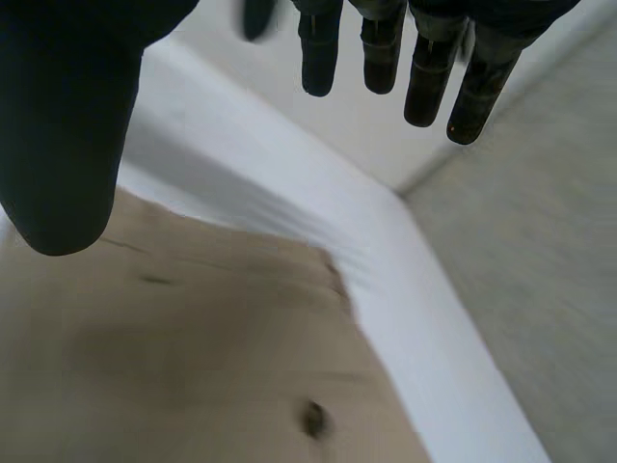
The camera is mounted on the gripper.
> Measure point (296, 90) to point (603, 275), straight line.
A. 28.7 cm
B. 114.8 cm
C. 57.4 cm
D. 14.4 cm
C. 57.4 cm
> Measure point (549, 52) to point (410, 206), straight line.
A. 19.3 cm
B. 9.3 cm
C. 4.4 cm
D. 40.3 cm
D. 40.3 cm
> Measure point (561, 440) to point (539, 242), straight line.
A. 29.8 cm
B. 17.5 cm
A. 29.8 cm
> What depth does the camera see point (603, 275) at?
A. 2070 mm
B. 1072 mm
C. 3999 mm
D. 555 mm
D. 555 mm
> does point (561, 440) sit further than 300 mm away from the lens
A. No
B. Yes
B. Yes
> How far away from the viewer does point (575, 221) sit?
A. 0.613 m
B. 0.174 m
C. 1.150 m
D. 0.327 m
A. 0.613 m
